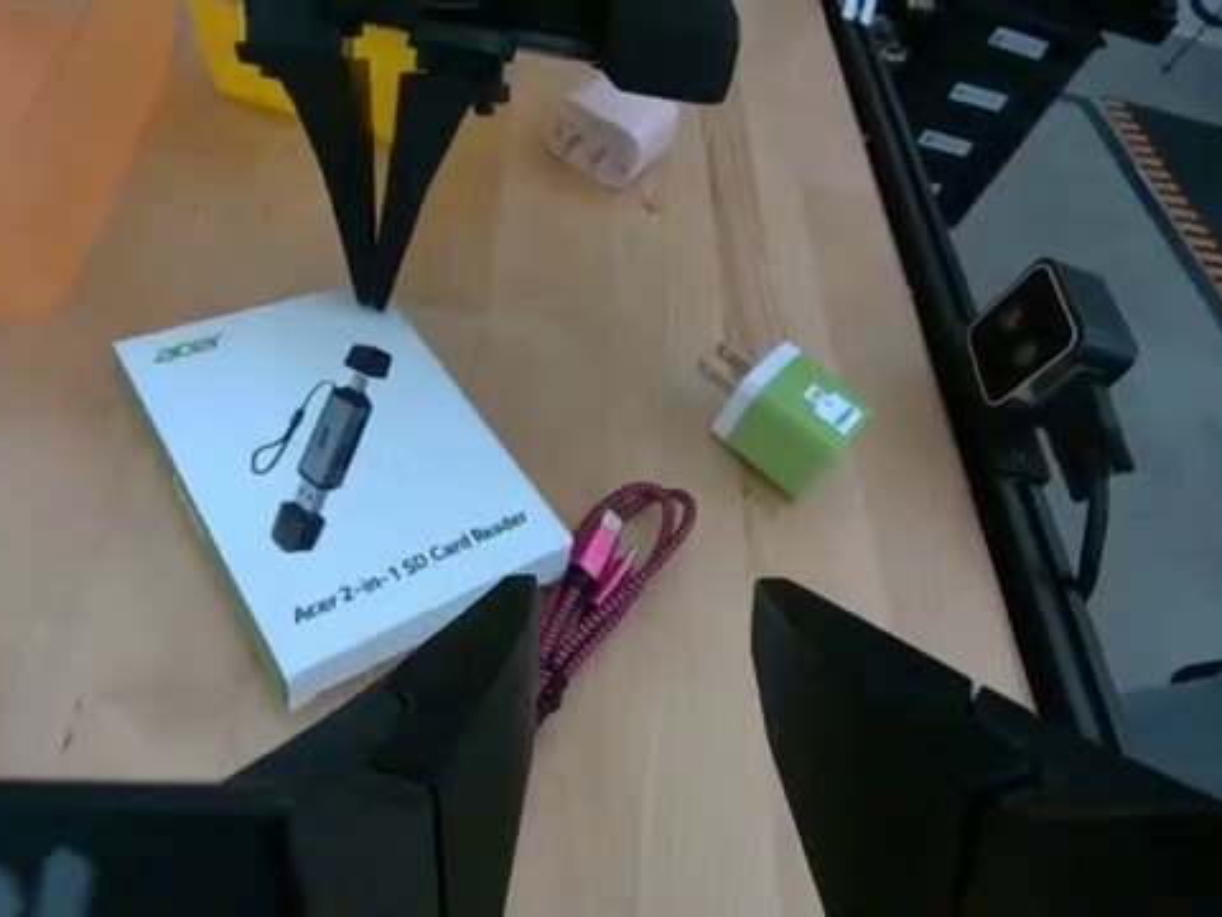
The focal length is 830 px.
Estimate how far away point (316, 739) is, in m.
0.063
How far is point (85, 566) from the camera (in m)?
0.209
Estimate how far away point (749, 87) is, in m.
0.443
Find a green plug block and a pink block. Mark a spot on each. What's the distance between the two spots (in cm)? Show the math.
Green plug block: at (795, 431), depth ≈ 26.5 cm
Pink block: at (614, 128), depth ≈ 34.2 cm
Gap in the image plane ≈ 13.9 cm
Depth gap = 34.2 - 26.5 = 7.7 cm
Distance = √(gap in the image plane² + depth gap²) = √(13.9² + 7.7²) = 15.9 cm
